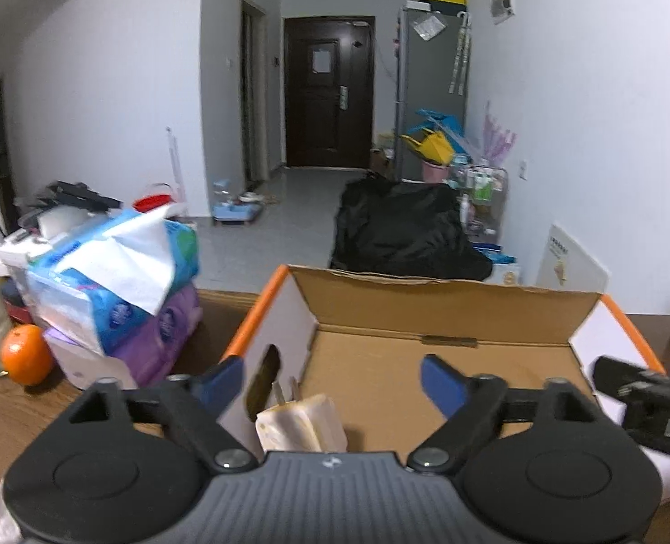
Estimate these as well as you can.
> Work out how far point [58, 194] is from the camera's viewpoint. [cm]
about 22.6cm
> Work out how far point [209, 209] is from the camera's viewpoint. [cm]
about 251.7cm
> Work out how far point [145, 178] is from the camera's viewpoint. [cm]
about 237.4cm
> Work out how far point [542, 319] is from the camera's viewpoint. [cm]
about 29.0cm
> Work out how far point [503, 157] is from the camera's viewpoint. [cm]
about 165.5cm
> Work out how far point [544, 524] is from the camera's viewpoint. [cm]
about 3.4cm
